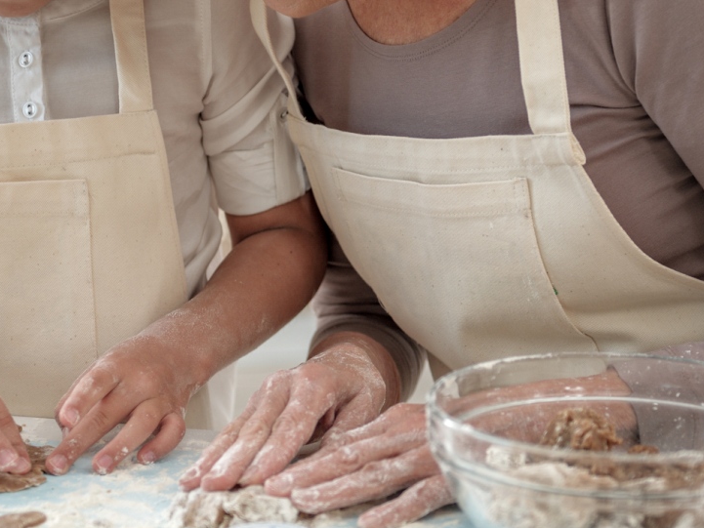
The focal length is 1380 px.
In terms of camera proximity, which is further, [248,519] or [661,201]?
[661,201]

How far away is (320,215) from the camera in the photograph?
5.26 feet

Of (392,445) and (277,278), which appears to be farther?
(277,278)

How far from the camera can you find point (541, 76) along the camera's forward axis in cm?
129

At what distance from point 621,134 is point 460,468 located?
0.45 m

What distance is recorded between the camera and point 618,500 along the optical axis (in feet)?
3.13

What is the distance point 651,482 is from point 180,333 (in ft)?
1.89

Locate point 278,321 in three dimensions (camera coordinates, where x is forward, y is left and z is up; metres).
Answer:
(1.48, 0.08, -0.06)

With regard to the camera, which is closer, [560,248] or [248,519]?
[248,519]

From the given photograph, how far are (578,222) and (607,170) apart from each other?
0.19ft

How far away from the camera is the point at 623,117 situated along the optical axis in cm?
131

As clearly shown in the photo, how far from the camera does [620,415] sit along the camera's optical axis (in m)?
1.16

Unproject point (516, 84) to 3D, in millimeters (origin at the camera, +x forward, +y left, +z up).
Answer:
(1321, -159, 174)

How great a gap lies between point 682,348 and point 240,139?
556 millimetres

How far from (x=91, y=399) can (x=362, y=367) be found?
0.27 m

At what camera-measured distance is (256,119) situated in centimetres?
152

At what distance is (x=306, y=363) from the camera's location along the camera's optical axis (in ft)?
4.41

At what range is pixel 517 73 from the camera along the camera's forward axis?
52.0 inches

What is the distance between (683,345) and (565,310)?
0.56 feet

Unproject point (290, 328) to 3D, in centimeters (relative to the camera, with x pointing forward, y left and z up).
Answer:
(318, 14, -15)

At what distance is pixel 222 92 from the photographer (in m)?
1.51
